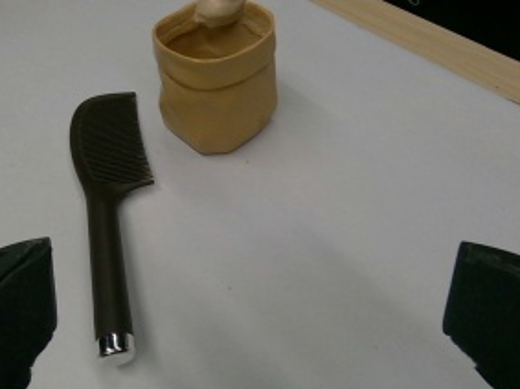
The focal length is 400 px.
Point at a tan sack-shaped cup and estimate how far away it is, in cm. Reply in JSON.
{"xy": [232, 105], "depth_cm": 25.2}
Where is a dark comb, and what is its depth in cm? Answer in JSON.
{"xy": [105, 136], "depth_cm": 29.0}
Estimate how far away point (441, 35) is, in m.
0.401
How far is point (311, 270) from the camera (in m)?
0.233
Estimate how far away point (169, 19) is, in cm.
25.2
